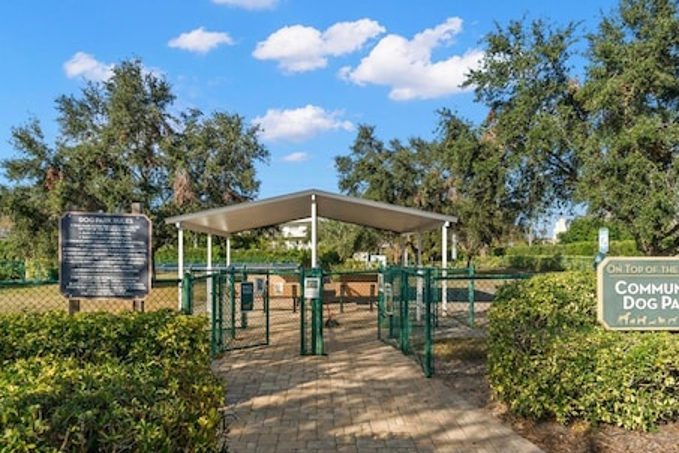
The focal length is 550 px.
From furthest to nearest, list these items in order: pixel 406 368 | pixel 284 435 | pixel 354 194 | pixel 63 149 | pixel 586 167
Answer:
pixel 354 194
pixel 63 149
pixel 586 167
pixel 406 368
pixel 284 435

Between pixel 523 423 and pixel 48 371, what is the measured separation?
407 centimetres

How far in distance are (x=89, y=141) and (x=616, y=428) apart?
20.0 m

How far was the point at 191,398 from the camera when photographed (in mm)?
2401

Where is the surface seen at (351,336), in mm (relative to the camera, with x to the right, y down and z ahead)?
(239, 2184, 10748)

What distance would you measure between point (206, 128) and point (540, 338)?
18327 millimetres

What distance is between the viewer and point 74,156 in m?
19.8

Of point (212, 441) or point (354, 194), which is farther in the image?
point (354, 194)

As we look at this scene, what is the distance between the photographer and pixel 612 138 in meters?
12.8

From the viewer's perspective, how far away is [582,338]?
4805 millimetres

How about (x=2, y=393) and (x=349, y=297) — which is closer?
(x=2, y=393)

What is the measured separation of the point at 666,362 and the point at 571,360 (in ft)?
2.46

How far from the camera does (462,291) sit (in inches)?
816

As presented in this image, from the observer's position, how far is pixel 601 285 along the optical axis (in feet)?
17.1

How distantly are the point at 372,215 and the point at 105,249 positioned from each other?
23.6 feet

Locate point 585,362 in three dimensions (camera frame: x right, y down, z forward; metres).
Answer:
(2.09, 1.15, 4.58)

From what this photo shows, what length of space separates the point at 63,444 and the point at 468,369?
6487mm

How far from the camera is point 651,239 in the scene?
12883 mm

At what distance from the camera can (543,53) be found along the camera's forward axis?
49.2 ft

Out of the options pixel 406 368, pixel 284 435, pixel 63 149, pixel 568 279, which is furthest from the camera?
pixel 63 149

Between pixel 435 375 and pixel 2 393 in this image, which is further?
pixel 435 375

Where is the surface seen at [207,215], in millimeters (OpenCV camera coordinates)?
(-2550, -205, 10728)

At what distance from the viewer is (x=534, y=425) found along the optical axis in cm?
485
